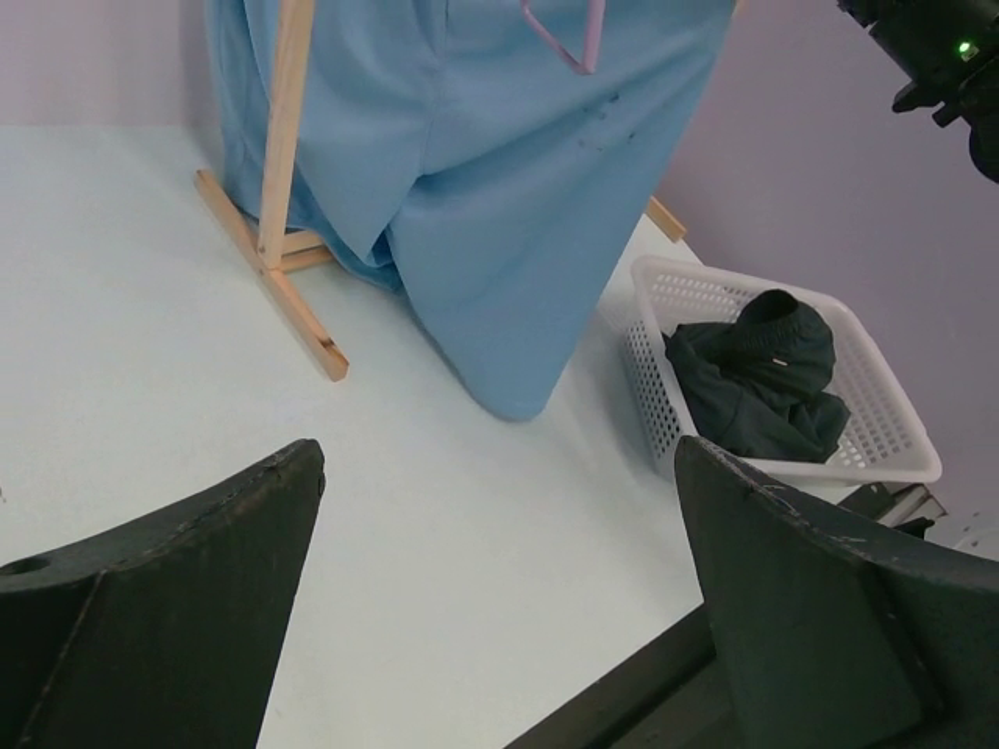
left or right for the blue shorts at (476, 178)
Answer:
It's left for the blue shorts at (476, 178).
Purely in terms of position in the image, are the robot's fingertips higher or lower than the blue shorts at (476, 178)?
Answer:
In the image, the robot's fingertips appear lower than the blue shorts at (476, 178).
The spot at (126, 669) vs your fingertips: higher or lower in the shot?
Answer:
The spot at (126, 669) is lower in the shot.
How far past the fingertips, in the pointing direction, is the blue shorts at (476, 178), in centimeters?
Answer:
I'd say 35.8 centimeters.
